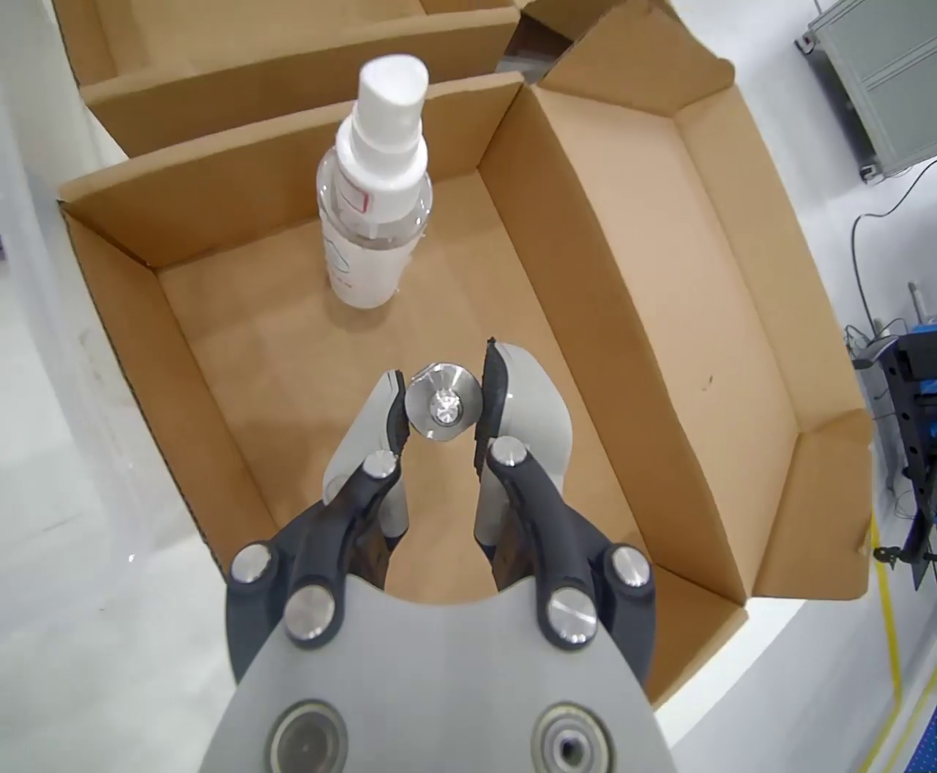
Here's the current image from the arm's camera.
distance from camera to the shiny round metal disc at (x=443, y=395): 11 cm
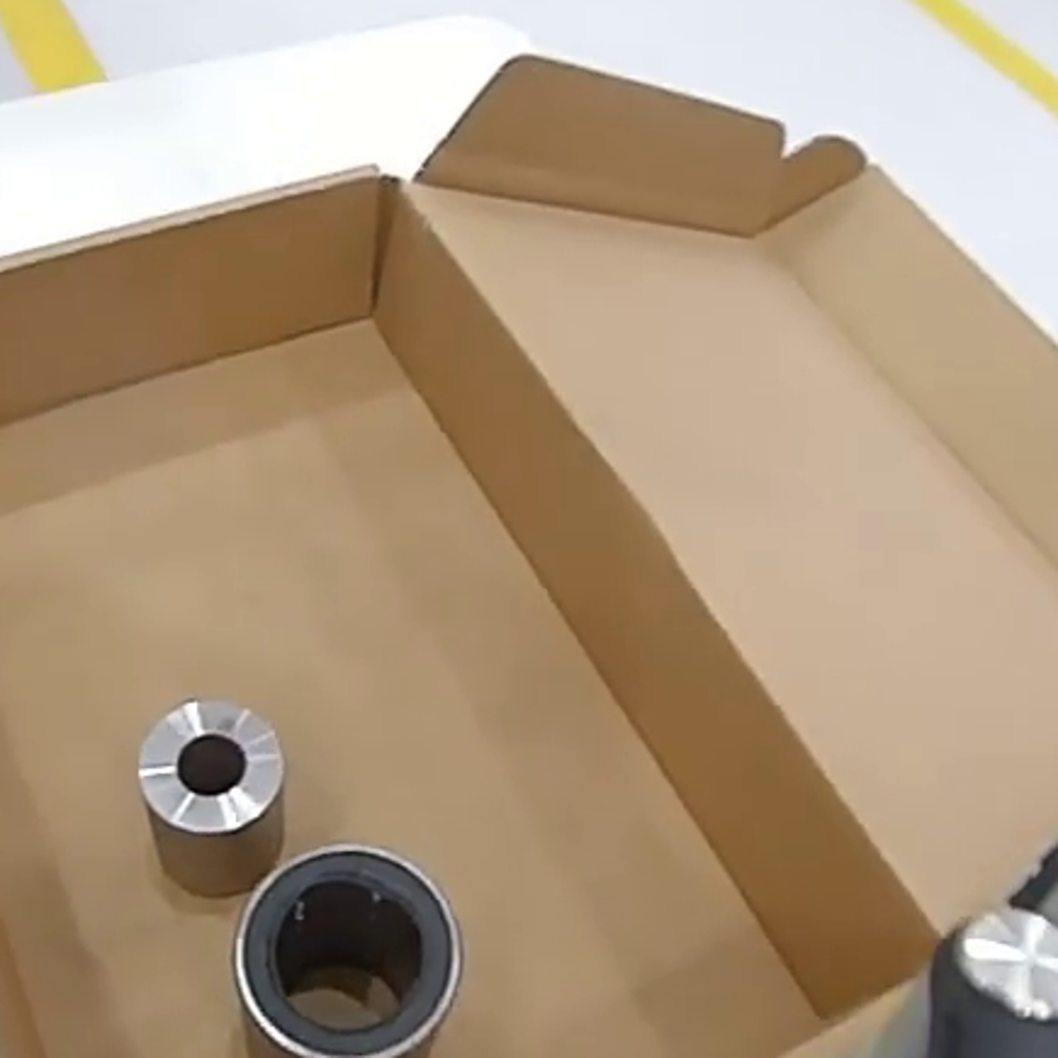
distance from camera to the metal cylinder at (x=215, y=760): 31 cm
